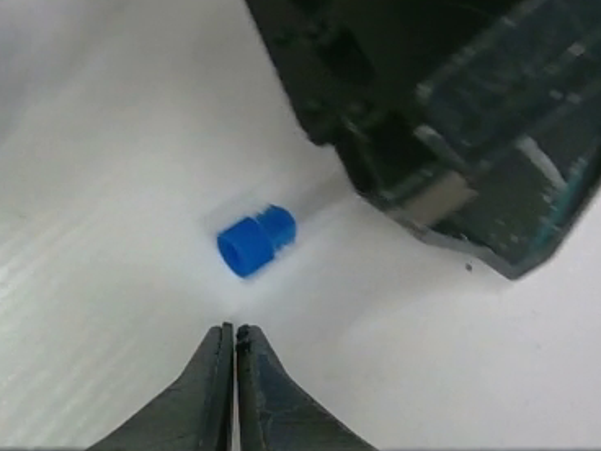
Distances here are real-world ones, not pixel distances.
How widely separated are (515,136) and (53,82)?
4.32 inches

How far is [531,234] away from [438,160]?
7.8cm

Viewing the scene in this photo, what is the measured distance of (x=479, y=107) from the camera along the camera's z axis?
8.3 centimetres

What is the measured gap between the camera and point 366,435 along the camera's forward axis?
159mm

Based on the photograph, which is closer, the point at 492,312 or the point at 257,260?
the point at 257,260

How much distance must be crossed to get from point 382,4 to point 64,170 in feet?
0.293

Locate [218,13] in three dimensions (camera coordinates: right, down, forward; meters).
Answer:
(-0.022, -0.056, 0.170)

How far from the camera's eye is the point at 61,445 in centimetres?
13.4

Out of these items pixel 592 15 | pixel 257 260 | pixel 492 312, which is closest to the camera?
pixel 592 15

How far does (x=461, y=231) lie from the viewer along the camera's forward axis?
0.138 meters

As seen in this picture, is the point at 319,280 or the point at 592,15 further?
the point at 319,280

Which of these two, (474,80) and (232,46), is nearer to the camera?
(474,80)

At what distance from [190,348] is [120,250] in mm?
29

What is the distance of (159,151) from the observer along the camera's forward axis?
15.7cm

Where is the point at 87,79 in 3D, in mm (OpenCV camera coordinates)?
(-52, -36, 154)

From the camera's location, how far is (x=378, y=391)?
16.3 cm

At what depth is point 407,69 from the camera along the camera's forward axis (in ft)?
0.271

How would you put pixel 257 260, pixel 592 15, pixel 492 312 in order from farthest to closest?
pixel 492 312
pixel 257 260
pixel 592 15

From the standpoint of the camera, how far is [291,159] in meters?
0.169

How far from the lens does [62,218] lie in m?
0.145

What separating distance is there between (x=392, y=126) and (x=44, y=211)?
0.093m

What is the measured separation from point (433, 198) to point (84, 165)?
0.094 meters

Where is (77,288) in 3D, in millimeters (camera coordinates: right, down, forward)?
(-51, 15, 143)
